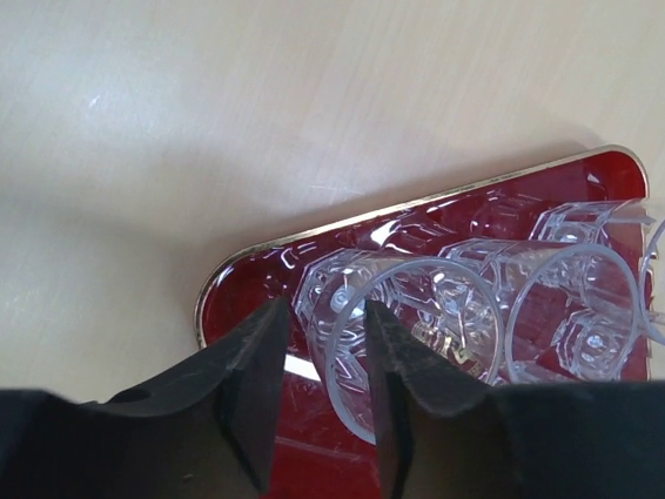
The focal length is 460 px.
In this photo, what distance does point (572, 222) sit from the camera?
0.230m

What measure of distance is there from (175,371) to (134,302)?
100mm

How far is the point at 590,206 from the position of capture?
0.233 m

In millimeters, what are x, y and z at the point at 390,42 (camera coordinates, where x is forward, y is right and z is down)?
(199, 25, -89)

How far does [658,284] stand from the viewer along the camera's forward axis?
0.918ft

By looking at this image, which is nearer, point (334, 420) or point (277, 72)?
point (277, 72)

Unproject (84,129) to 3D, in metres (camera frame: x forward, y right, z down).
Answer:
(0.167, -0.090, -0.043)

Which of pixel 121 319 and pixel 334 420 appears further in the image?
pixel 334 420

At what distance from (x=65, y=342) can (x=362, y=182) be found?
13.6 cm

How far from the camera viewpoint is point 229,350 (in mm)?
109

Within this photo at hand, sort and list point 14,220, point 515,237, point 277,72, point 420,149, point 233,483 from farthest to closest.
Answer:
point 515,237
point 420,149
point 277,72
point 14,220
point 233,483

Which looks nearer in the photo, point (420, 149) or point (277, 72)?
point (277, 72)

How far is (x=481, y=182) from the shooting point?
0.697 feet

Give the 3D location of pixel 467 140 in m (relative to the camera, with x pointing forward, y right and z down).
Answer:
(0.219, 0.064, -0.052)

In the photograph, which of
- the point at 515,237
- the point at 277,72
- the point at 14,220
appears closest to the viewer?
the point at 14,220

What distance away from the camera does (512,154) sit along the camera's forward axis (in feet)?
0.748

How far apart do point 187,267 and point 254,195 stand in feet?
0.130

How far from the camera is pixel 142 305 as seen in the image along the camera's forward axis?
18.2 centimetres

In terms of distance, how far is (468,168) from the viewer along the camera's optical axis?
221mm

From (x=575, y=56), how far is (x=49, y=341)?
0.272m

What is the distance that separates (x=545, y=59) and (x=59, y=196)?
22.6 cm

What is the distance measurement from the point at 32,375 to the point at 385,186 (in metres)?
0.161

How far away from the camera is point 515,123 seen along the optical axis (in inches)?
8.90
